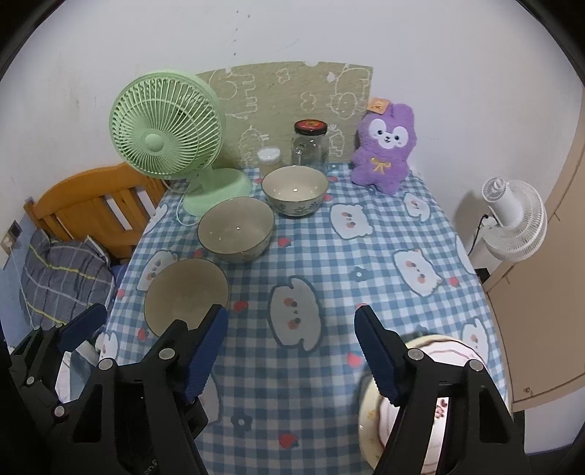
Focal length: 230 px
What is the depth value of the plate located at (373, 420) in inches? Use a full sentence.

The camera is separated from the plate located at (373, 420) by 7.2 in.

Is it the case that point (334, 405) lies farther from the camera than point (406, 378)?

yes

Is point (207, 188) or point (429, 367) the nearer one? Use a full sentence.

Of point (429, 367) and point (207, 188), the one nearer the lens is point (429, 367).

